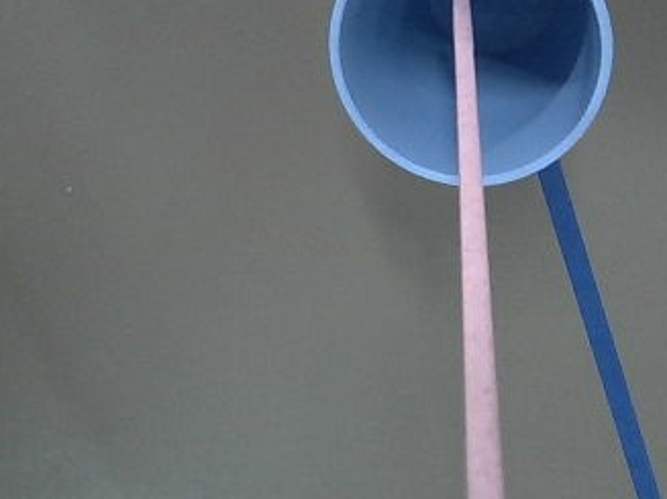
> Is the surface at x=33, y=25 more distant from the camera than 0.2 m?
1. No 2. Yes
2.
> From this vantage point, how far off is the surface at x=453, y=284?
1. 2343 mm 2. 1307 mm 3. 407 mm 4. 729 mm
3.
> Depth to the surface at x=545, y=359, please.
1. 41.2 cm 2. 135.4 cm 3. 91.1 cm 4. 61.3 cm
1.
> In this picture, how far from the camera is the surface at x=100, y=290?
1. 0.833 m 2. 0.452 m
2.
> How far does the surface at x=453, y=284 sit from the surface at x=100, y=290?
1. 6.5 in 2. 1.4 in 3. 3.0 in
1.
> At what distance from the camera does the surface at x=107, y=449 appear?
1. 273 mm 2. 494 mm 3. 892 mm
2.
